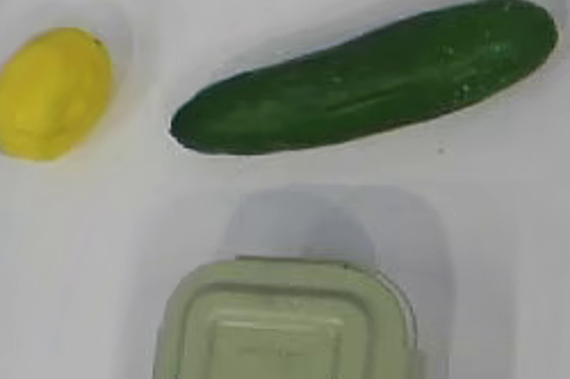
**Question:** If this photo were rotated 180 degrees, which side would the lemon be on, right or left?
**Answer:** Right.

**Question:** If the cucumber and the lemon were accidentally swapped, on which side of the cucumber would the lemon then be, right or left?
**Answer:** Right.

